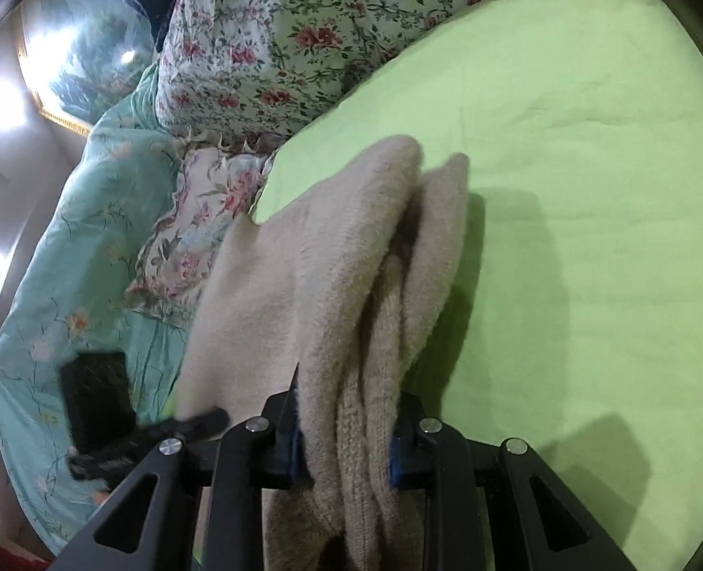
Estimate how far from the lens the spot at pixel (563, 153) is. Answer in m. Leave out the unit.
=> 0.11
Tell me the distance between the camera and the spot at pixel (482, 366). Answer in m. Leave out the unit.
=> 0.12
Is the spot at pixel (485, 223) more distant from the camera than 0.2 m?
=> No.
Give an estimate of the distance between the spot at pixel (563, 153) and the spot at pixel (355, 148). Answer in m. Leave out the unit.
=> 0.21
Range to the spot at pixel (369, 130)? Answer in m. Leave out the unit.
=> 0.27
What distance is the spot at pixel (355, 148) from the camera at? Answer in m. Leave out the unit.
=> 0.28
